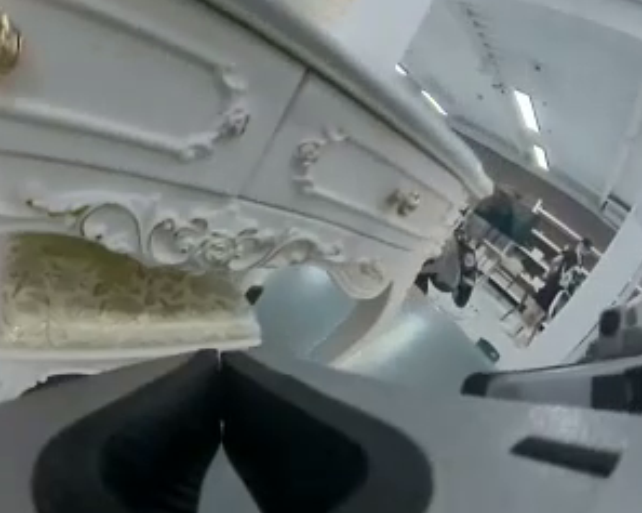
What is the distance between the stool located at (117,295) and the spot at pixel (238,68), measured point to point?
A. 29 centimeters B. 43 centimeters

A

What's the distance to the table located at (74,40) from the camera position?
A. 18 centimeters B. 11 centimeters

B

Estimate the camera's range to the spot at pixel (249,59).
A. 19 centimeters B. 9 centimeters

A

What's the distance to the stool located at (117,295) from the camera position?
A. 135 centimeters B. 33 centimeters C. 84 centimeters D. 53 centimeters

B

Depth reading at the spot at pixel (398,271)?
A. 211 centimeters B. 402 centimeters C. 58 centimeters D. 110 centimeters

C

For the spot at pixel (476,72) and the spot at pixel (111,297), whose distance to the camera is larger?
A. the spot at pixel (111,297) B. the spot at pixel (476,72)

B

